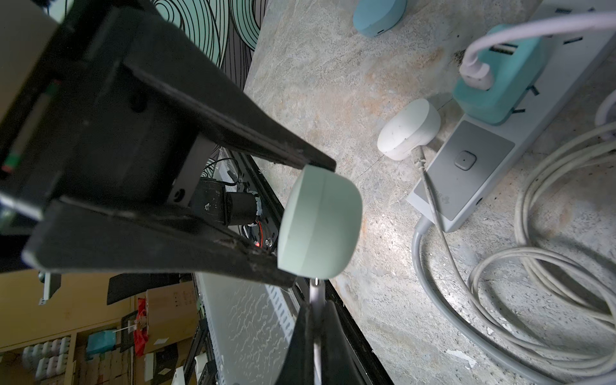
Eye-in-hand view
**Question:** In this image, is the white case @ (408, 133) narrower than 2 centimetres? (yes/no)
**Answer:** No

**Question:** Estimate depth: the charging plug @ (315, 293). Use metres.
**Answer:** The camera is 0.086 metres from the charging plug @ (315, 293).

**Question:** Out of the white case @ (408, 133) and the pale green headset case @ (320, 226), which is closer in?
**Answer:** the pale green headset case

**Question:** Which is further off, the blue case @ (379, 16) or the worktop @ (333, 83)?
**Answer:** The worktop is further away.

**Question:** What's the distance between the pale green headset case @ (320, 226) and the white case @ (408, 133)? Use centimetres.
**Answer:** Roughly 16.4 centimetres.

